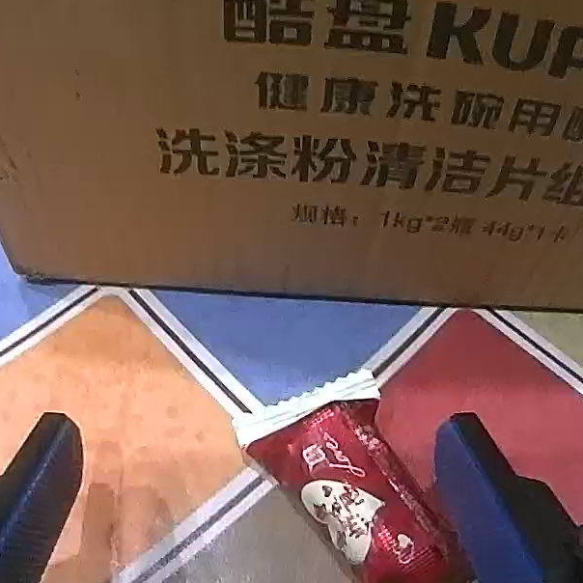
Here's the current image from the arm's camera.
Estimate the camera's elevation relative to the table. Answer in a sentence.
The lens's height over the table is 5.3 inches.
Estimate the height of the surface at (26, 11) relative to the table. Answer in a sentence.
Relative to the table, the height of the surface at (26, 11) is 3.6 inches.
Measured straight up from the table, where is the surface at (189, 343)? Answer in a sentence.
Relative to the table, the height of the surface at (189, 343) is 0.0 inches.
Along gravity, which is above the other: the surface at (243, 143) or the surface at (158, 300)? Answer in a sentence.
The one that's higher is the surface at (243, 143).
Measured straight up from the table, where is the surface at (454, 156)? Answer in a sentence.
Relative to the table, the height of the surface at (454, 156) is 2.3 inches.
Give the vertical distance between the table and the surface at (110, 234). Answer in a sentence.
The surface at (110, 234) is 1.0 inches above the table.
